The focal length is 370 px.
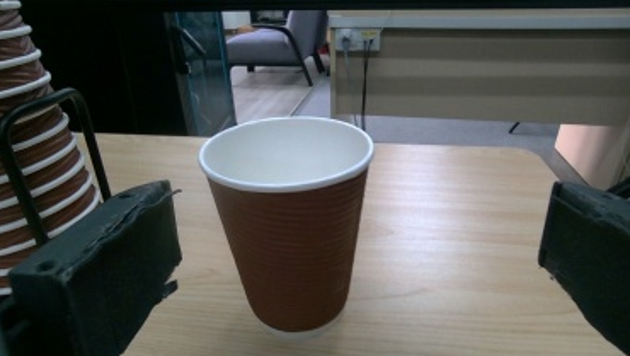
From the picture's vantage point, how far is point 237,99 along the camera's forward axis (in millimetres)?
2903

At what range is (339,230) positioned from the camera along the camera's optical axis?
17.9cm

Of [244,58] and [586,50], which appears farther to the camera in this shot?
[244,58]

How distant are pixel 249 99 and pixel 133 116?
1.577 meters

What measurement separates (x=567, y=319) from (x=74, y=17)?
1.485 meters

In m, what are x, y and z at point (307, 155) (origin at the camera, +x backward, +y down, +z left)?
(-0.228, -0.014, 0.005)

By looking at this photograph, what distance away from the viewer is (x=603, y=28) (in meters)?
1.221

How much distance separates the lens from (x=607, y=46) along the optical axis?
1247mm

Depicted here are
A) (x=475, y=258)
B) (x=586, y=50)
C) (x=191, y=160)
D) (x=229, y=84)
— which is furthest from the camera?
(x=229, y=84)

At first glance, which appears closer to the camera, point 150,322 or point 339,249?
point 339,249

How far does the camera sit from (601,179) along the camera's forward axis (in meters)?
1.493

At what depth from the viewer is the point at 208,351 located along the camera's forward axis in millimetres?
212

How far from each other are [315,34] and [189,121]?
7.132ft

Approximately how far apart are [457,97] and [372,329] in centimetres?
136.7

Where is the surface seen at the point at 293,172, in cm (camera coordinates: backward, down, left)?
(-23.1, -0.3, 1.3)

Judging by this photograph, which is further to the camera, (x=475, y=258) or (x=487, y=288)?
(x=475, y=258)

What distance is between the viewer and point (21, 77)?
0.674 ft

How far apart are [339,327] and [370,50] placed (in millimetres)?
1318

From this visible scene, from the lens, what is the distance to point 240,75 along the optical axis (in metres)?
3.612

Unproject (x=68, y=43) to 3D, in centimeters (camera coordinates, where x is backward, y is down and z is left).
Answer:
(-124.2, -44.8, 81.7)

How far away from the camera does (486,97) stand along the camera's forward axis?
4.583 feet

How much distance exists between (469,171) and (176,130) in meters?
1.351

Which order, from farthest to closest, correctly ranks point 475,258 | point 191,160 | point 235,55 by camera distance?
point 235,55 > point 191,160 > point 475,258
